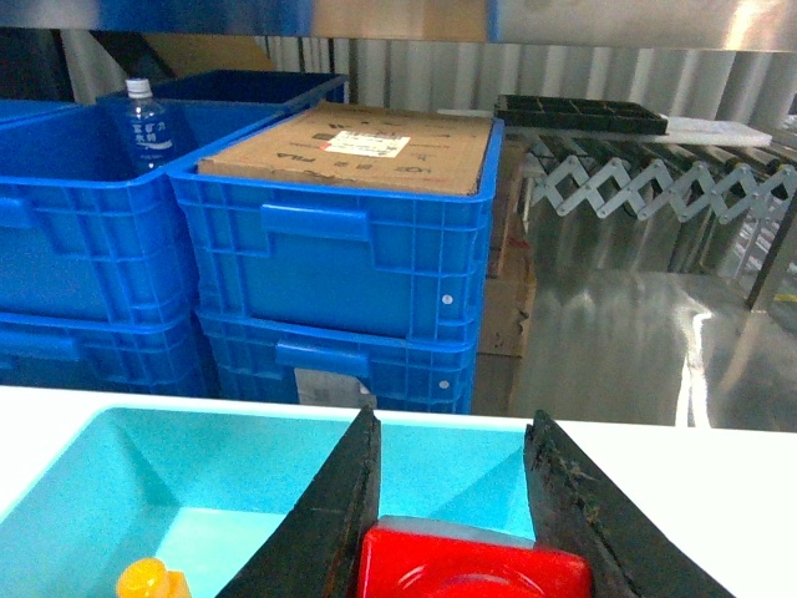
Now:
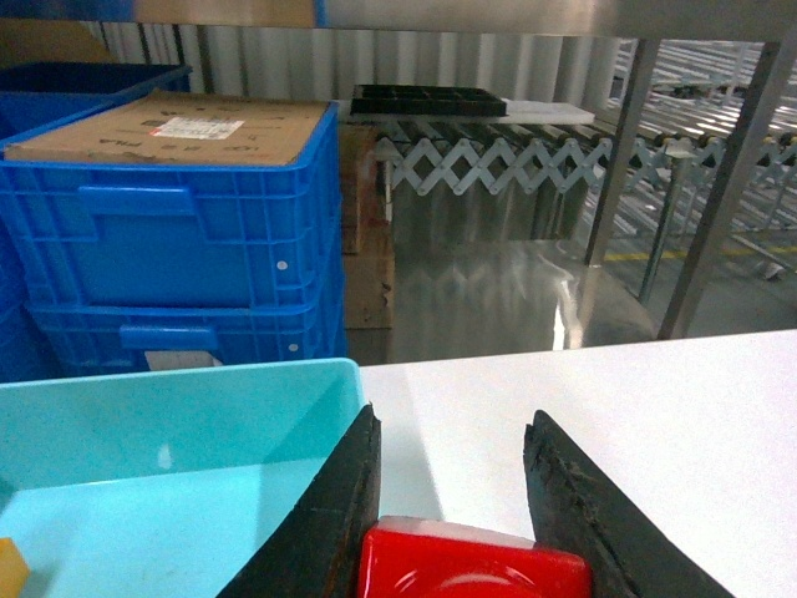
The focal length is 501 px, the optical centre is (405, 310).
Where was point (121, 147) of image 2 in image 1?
[299, 163]
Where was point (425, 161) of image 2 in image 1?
[569, 179]
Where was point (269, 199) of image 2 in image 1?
[446, 230]
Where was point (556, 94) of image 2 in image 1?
[720, 110]
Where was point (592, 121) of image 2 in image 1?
[768, 144]
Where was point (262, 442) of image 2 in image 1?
[423, 501]
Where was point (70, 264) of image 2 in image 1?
[240, 277]
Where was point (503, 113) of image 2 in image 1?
[662, 132]
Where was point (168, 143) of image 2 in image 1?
[340, 160]
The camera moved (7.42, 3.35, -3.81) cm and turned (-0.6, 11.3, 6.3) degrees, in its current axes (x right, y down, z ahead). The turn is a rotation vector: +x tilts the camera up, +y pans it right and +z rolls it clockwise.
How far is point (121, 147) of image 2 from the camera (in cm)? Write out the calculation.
In image 1: (299, 163)
Lens distortion: small
With the camera's turn undone = (299, 163) rotated by (0.6, -11.3, -6.3) degrees = (172, 166)
Parallax in x = 172 − 121 = 51 px
Pixels from centre = 172 − 405 = -233 px
Depth = (focal length × move right − pixels from centre × move ahead) / parallax = (501 × 7.42 − (-233) × (-3.81)) / 51 = (3717.42 − 887.73) / 51 = 2829.69 / 51 = 55.5 cm
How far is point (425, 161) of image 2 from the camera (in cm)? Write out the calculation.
In image 1: (569, 179)
Lens distortion: small
With the camera's turn undone = (569, 179) rotated by (0.6, -11.3, -6.3) degrees = (451, 167)
Parallax in x = 451 − 425 = 26 px
Pixels from centre = 451 − 405 = 46 px
Depth = (focal length × move right − pixels from centre × move ahead) / parallax = (501 × 7.42 − 46 × (-3.81)) / 26 = (3717.42 − (-175.26)) / 26 = 3892.68 / 26 = 149.7 cm
